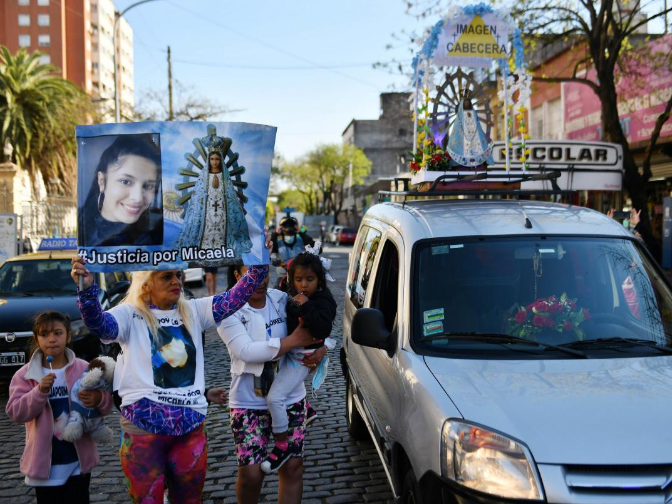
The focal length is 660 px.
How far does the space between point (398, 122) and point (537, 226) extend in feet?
202

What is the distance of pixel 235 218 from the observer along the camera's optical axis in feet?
11.8

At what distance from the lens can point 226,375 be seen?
821 centimetres

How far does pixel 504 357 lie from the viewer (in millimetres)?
3348

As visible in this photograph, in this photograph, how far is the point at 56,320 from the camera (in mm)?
3649

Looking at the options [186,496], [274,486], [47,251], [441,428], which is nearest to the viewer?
[441,428]

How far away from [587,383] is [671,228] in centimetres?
1863

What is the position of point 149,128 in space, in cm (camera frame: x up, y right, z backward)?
(64, -95, -339)

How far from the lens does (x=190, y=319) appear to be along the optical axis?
11.2 ft

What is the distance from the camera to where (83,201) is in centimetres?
331

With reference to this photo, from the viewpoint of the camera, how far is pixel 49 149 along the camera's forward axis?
2887 centimetres

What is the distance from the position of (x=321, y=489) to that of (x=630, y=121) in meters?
19.1

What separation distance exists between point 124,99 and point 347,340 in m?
78.7

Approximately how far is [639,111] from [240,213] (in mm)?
19451

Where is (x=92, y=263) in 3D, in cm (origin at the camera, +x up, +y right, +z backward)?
(-6, -121, -329)

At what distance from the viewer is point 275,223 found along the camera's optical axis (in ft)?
216

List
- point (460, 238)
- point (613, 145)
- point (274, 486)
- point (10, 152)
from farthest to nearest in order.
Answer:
point (10, 152), point (613, 145), point (274, 486), point (460, 238)

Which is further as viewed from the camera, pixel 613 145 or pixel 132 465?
pixel 613 145

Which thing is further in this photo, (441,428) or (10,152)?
(10,152)

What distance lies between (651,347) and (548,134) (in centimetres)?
2628

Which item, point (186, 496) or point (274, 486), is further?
point (274, 486)

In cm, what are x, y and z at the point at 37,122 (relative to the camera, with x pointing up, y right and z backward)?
(553, -1274, -2818)

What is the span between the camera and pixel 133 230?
341 cm
